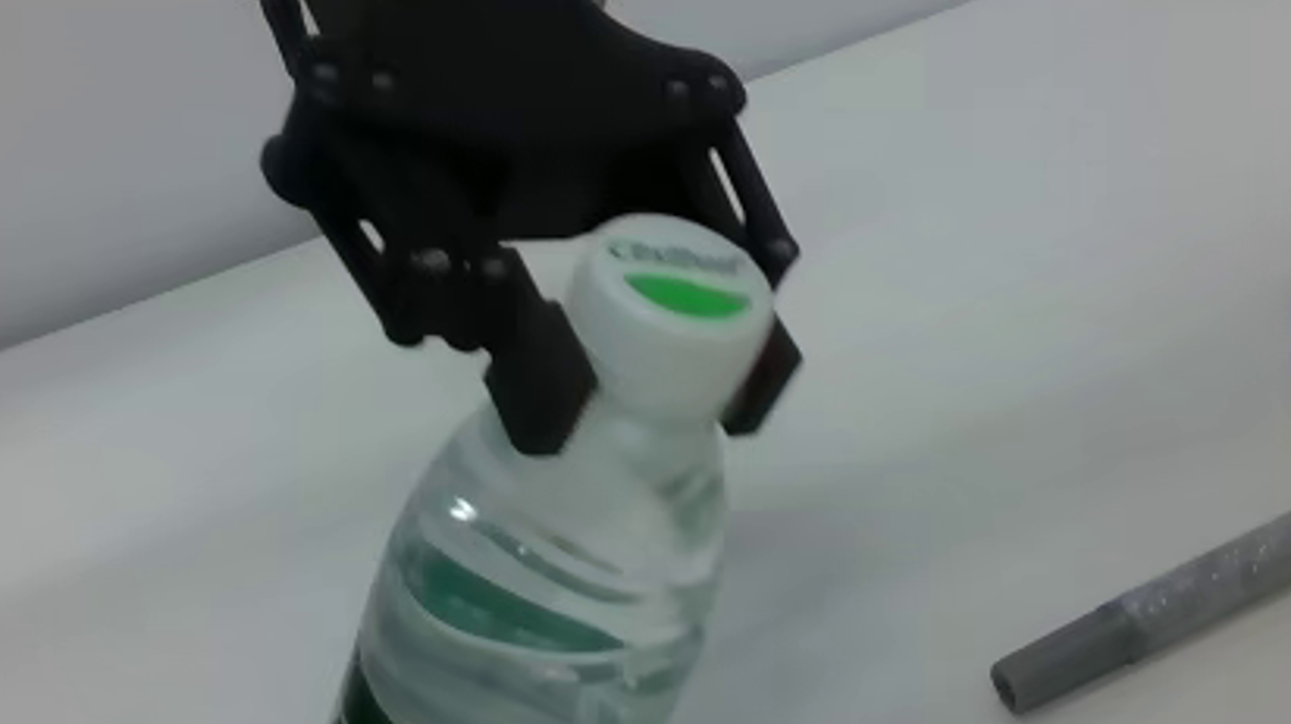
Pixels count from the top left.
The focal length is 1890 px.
The bottle cap near (669, 299) has a width of 3 cm.
